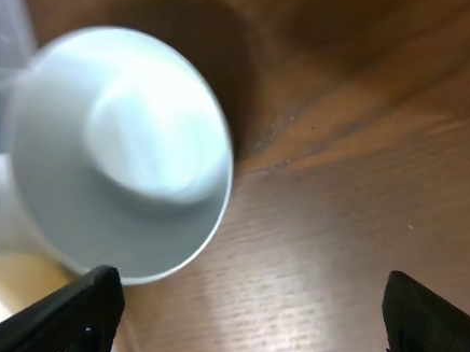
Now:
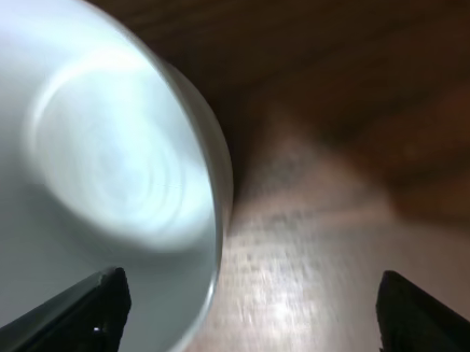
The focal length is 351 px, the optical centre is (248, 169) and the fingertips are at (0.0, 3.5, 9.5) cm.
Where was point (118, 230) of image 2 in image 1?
[152, 193]
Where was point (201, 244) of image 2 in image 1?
[214, 195]
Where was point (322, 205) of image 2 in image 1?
[294, 155]
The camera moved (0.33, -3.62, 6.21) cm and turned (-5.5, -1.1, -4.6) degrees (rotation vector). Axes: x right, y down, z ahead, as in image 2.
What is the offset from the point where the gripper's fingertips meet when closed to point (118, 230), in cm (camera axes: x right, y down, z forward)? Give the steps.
Same point in image 1: (152, 193)
Lens distortion: small
Corrected for the turn = (152, 193) rotated by (5.5, 1.1, 4.6) degrees = (159, 152)
Disparity in y = 152 - 230 = -78 px
Pixels from centre = 152 - 169 = -17 px
Depth = (focal length * move down - pixels from centre * move ahead) / disparity = (351 * (-3.62) - (-17) * 6.21) / (-78) = (-1270.62 - (-105.57)) / (-78) = -1165.05 / (-78) = 14.9 cm
Right of the camera = (x - centre x) * depth / focal length = (118 - 248) * 14.9 / 351 = -5.5 cm
Down from the camera = (y - centre y) * depth / focal length = (230 - 169) * 14.9 / 351 = 2.6 cm
Offset = (right, down, depth) - fingertips = (-5.5, 2.6, 14.9) - (0.0, 3.5, 9.5) = (-5.5, -0.9, 5.4) cm
Between the fingers? no
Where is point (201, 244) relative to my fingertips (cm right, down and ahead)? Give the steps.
Same point in image 1: (214, 195)
Lens distortion: small
Corrected for the turn = (214, 195) rotated by (5.5, 1.1, 4.6) degrees = (220, 159)
Disparity in y = 159 - 244 = -85 px
Pixels from centre = 159 - 169 = -10 px
Depth = (focal length * move down - pixels from centre * move ahead) / disparity = (351 * (-3.62) - (-10) * 6.21) / (-85) = (-1270.62 - (-62.1)) / (-85) = -1208.52 / (-85) = 14.2 cm
Right of the camera = (x - centre x) * depth / focal length = (201 - 248) * 14.2 / 351 = -1.9 cm
Down from the camera = (y - centre y) * depth / focal length = (244 - 169) * 14.2 / 351 = 3.0 cm
Offset = (right, down, depth) - fingertips = (-1.9, 3.0, 14.2) - (0.0, 3.5, 9.5) = (-1.9, -0.5, 4.7) cm
Between the fingers? no
